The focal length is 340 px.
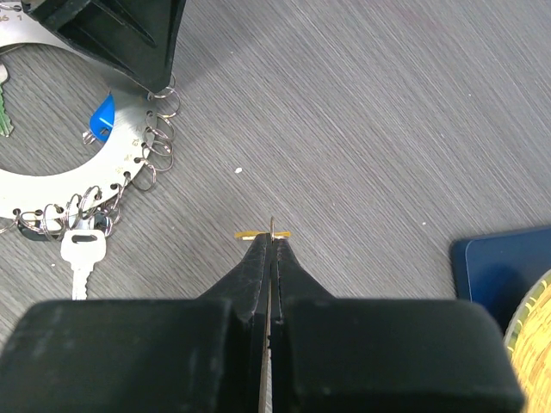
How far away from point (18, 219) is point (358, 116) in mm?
261

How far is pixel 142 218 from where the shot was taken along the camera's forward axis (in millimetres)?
226

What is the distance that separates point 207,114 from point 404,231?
19.0 centimetres

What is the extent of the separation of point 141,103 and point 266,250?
16.9 cm

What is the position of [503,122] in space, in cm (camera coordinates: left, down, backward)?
(-23.9, -8.8, -35.2)

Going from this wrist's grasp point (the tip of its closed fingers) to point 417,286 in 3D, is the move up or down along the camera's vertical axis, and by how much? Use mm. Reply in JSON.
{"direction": "down", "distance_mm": 51}

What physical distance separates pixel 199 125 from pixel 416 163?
19.5 centimetres

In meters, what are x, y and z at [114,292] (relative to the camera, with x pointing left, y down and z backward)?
(0.103, 0.056, -0.214)

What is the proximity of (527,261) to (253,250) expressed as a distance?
32.7 cm

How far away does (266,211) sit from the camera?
0.26 metres

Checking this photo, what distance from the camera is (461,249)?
0.961ft

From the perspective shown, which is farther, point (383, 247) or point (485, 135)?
point (485, 135)

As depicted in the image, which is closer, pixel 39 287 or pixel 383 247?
pixel 39 287

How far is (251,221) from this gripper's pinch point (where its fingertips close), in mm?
102

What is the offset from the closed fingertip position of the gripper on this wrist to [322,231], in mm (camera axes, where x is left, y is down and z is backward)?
(-39, 2, -118)

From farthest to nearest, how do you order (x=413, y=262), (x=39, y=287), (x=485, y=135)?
(x=485, y=135) → (x=413, y=262) → (x=39, y=287)

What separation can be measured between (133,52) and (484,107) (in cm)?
33.8

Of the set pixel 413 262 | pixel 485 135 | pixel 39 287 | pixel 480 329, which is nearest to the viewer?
pixel 480 329

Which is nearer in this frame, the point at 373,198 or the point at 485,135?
the point at 373,198

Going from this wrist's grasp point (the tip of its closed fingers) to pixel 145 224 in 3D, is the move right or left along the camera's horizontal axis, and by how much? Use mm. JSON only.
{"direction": "left", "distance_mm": 86}

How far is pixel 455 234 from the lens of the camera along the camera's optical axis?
0.31m

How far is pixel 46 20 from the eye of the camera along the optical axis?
0.435 feet

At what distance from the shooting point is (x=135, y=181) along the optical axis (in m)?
0.23

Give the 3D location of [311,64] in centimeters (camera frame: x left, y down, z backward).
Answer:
(-2.9, -12.1, -28.7)

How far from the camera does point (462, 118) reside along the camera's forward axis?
334 mm

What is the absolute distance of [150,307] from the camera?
3.4cm

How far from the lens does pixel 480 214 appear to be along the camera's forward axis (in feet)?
1.06
